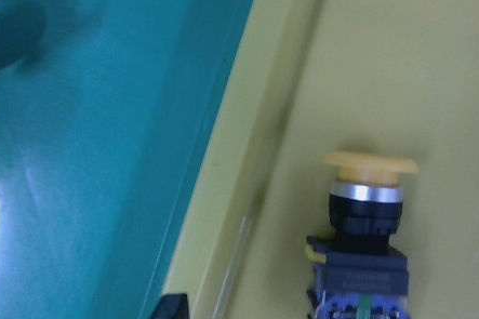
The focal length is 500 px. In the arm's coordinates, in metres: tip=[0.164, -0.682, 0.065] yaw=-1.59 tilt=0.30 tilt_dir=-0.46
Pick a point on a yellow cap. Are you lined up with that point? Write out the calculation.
Yellow cap: pixel (358, 168)
Where the gripper would land: (323, 285)
Offset right in the picture ~ 0.013 m
Offset up in the picture ~ 0.043 m
Picture right, in the arm's axes = (cos(yaw), sin(yaw)) = (cos(-1.59), sin(-1.59)) = (-0.019, -1.000)
Picture up, in the arm's axes = (-sin(yaw), cos(yaw)) = (1.000, -0.019)
Move = offset right * picture right + offset up * picture up = 0.013 * (-0.019, -1.000) + 0.043 * (1.000, -0.019) = (0.043, -0.014) m
Target = tip + move = (0.164, -0.682) + (0.043, -0.014) = (0.207, -0.696) m
Length of the move = sqrt(0.043**2 + (-0.014)**2) = 0.045 m
Lined up (within 0.02 m)? 0.045 >= 0.02, so no
